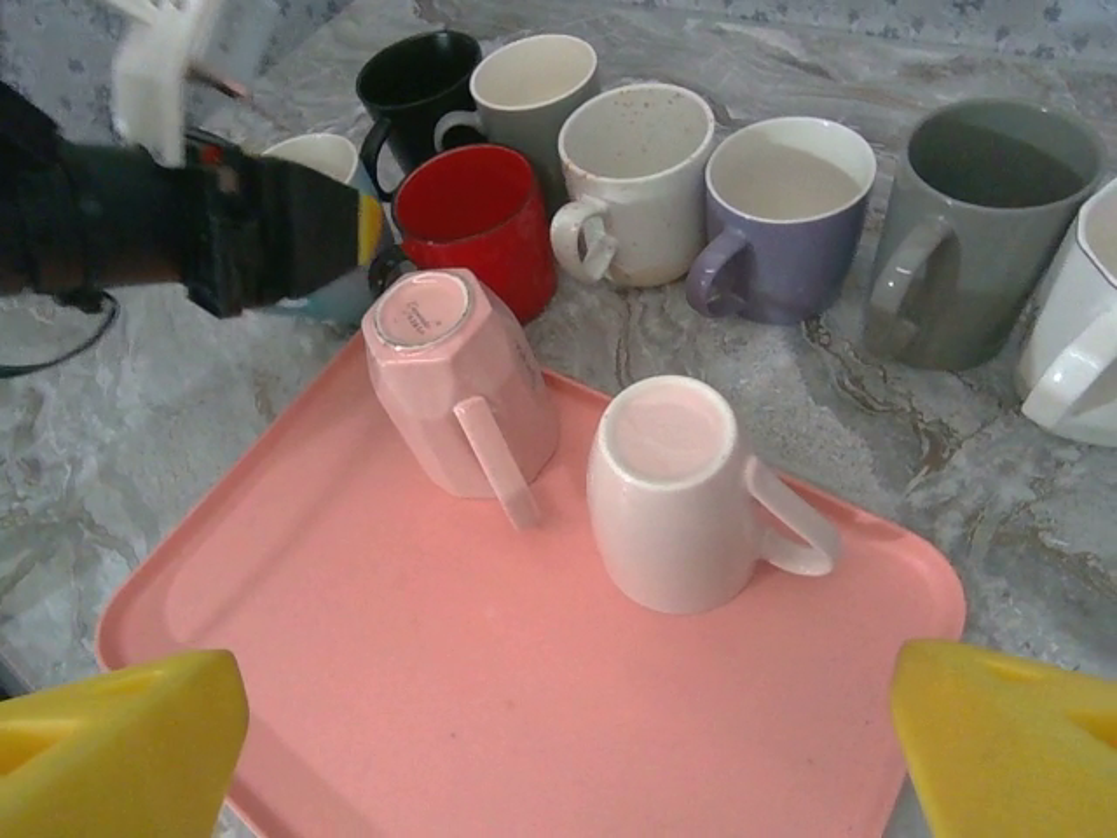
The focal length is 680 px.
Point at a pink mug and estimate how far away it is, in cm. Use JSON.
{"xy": [459, 384], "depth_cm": 30.8}
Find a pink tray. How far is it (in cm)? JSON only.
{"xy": [451, 671], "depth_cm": 33.0}
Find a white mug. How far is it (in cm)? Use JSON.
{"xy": [1069, 362], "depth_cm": 25.4}
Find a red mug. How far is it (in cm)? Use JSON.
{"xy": [466, 210], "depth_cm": 44.3}
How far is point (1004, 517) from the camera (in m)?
0.32
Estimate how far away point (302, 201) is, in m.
0.29
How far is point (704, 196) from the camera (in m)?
0.39
